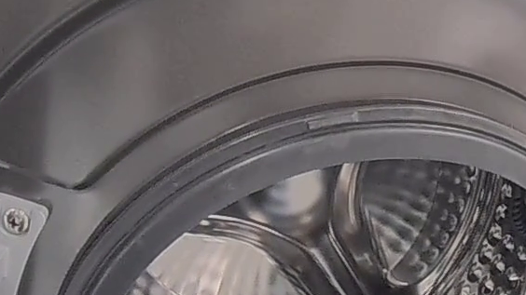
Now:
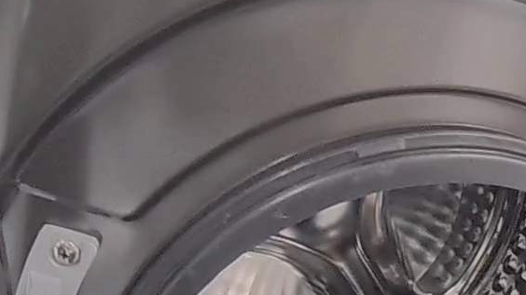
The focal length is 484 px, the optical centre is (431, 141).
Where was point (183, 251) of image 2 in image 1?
[133, 221]
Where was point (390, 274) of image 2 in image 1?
[363, 262]
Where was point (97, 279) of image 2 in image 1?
[47, 250]
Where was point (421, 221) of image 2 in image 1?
[397, 210]
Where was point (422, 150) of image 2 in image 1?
[376, 123]
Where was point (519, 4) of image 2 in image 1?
out of view
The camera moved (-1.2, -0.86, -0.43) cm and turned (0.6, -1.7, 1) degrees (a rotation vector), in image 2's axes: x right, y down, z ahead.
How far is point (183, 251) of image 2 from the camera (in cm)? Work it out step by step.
Same point in image 1: (133, 221)
Lens distortion: too large to triangulate
Depth by eye: about 17.2 cm
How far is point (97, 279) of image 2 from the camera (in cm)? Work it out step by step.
Same point in image 1: (47, 250)
Lens distortion: too large to triangulate
Depth by eye: about 16.4 cm
